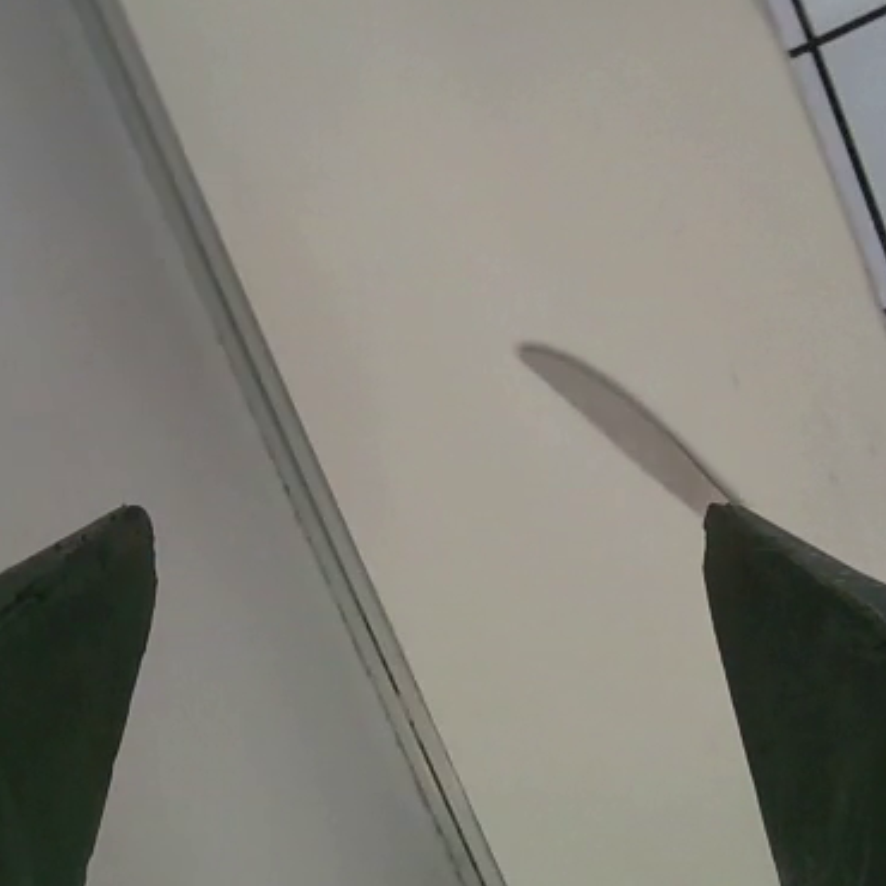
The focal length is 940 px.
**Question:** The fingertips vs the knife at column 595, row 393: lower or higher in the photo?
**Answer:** lower

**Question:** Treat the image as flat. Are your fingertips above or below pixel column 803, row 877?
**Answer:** above

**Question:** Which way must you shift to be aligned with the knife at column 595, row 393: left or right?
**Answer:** right

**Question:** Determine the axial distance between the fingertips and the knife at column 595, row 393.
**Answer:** approximately 13.9cm

